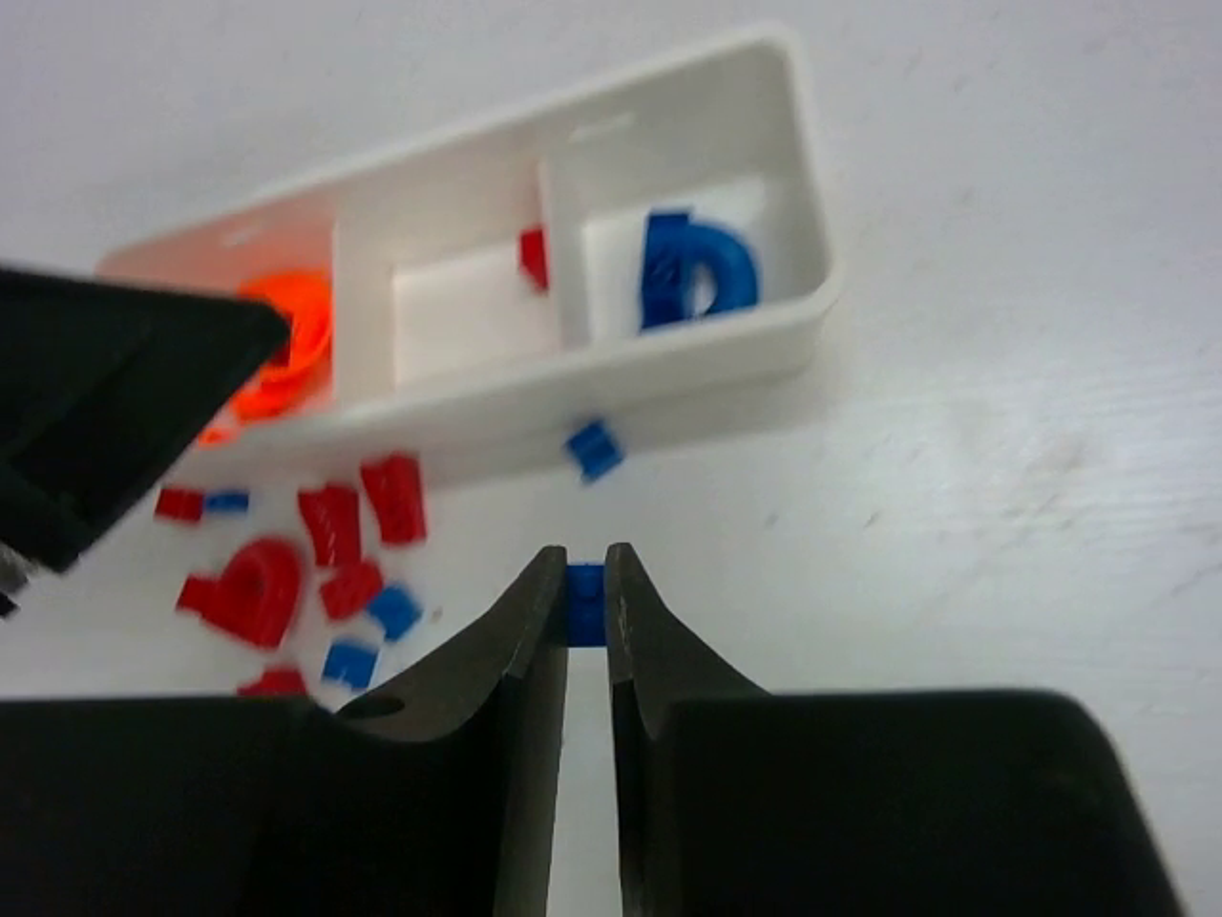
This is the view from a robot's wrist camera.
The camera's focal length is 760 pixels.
<question>With the gripper fingers opening to 0.35 inches, is the small red curved plastic brick at (392, 478) narrow enough to fit between them?</question>
<answer>No.</answer>
<question>the move from the small red curved plastic brick at (392, 478) to the small blue plastic brick at (592, 447) in camera left/right, up/down, forward/back?</question>
<answer>3.0 inches right, 0.4 inches up and 0.5 inches back.</answer>
<question>Quick one: in the image, is the small blue lego brick at (392, 606) right of the small blue plastic brick at (592, 447) or left of it?</question>
<answer>Left.</answer>
